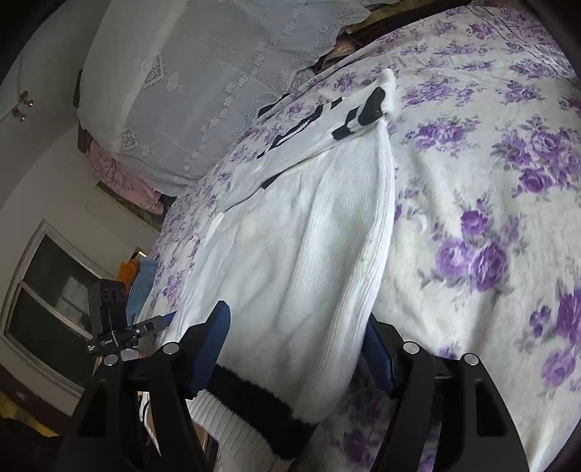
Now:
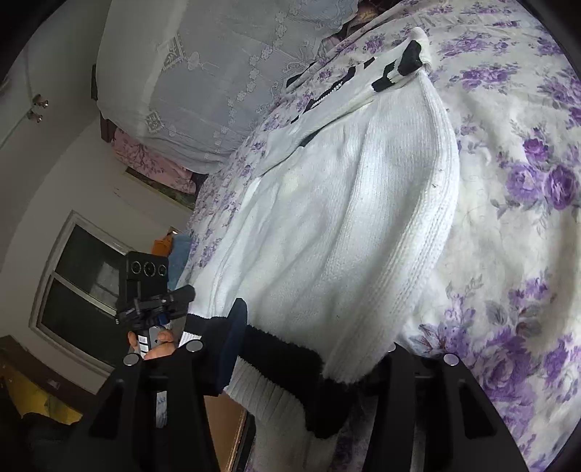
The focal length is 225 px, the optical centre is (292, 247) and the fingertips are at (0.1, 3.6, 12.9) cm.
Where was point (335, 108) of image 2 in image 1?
[296, 153]
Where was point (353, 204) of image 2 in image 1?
[301, 260]
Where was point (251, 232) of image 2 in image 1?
[212, 271]
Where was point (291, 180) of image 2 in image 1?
[249, 224]
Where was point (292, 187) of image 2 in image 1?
[250, 231]
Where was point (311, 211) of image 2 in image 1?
[264, 259]
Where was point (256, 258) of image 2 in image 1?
[215, 296]
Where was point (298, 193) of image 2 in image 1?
[254, 239]
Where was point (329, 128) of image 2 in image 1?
[289, 174]
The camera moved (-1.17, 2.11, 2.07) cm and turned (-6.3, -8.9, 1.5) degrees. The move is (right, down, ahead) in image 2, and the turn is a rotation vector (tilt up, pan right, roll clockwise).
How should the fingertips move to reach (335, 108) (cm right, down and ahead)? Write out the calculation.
Match in image 1: (296, 153)
Lens distortion: too large to triangulate
Depth ≈ 25.4 cm
Right of the camera ≈ 5.8 cm
Down from the camera ≈ -18.6 cm
From the fingertips = (right, down, depth) − fingertips = (5.8, -18.6, 25.4) − (0.1, 3.6, 12.9) = (5.7, -22.2, 12.5) cm
Is that point where the fingertips would close? no
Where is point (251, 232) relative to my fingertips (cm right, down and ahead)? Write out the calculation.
Match in image 1: (212, 271)
Lens distortion: too large to triangulate
Depth ≈ 28.3 cm
Right of the camera = (x − centre x) × depth / focal length = (251 − 292) × 28.3 / 225 = -5.2 cm
Down from the camera = (y − centre y) × depth / focal length = (232 − 247) × 28.3 / 225 = -1.9 cm
From the fingertips = (right, down, depth) − fingertips = (-5.2, -1.9, 28.3) − (0.1, 3.6, 12.9) = (-5.3, -5.5, 15.4) cm
Is that point where the fingertips would close? no
